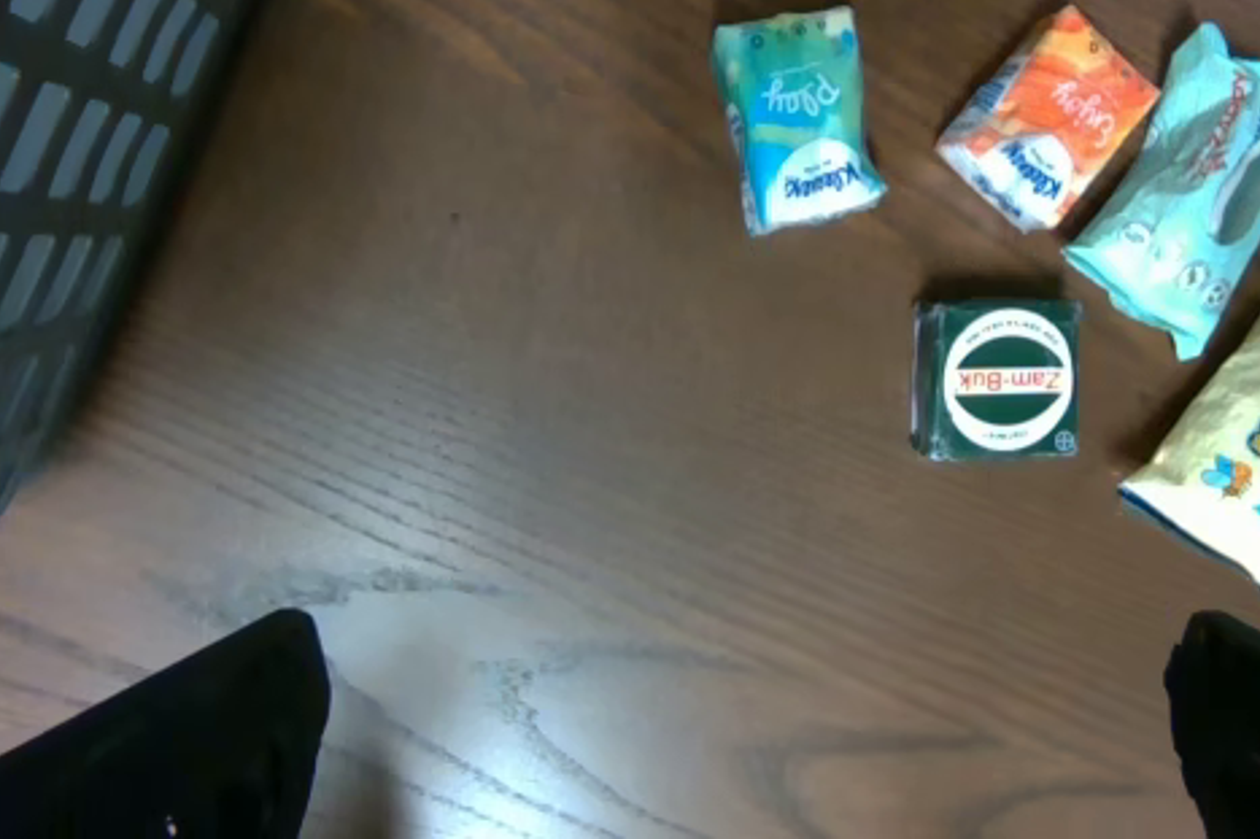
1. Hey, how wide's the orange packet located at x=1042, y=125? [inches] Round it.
Around 2 inches across.
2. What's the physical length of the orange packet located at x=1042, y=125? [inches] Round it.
Roughly 3 inches at its longest.
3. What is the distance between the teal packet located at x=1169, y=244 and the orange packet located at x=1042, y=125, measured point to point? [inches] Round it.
Just about 3 inches.
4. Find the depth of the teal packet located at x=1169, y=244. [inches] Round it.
The depth is 13 inches.
